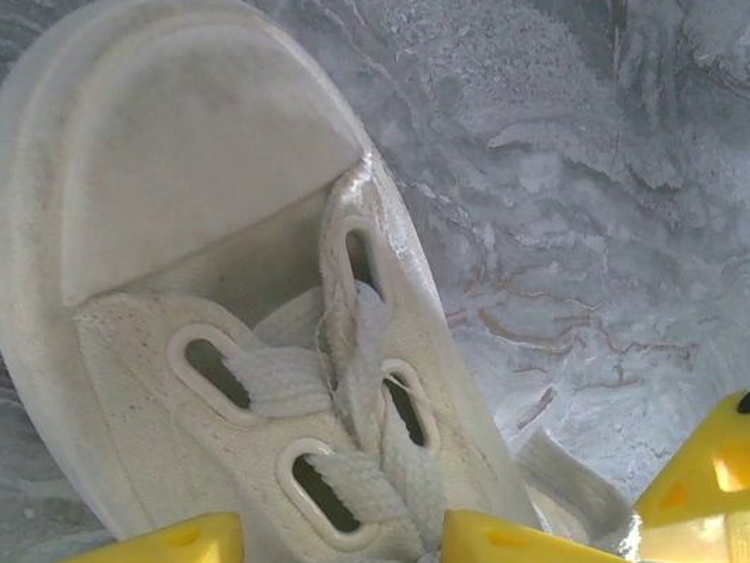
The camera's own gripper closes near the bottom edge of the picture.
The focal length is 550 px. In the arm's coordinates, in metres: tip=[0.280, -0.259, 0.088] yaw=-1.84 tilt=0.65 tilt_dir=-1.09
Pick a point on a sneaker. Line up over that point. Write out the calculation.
Sneaker: at (212, 302)
Where the gripper would land: (304, 515)
Offset right in the image ≈ -0.015 m
Offset up in the image ≈ 0.042 m
Image right, in the arm's axes = (cos(yaw), sin(yaw)) = (cos(-1.84), sin(-1.84)) = (-0.266, -0.964)
Image up, in the arm's axes = (-sin(yaw), cos(yaw)) = (0.964, -0.266)
Move = offset right × image right + offset up × image up = -0.015 × (-0.266, -0.964) + 0.042 × (0.964, -0.266) = (0.044, 0.003) m
New position = tip + move = (0.280, -0.259) + (0.044, 0.003) = (0.324, -0.256) m
Distance to move = √(0.044² + 0.003²) = 0.044 m
Lined up to begin with (within 0.02 m)? 0.044 ≥ 0.02, so no
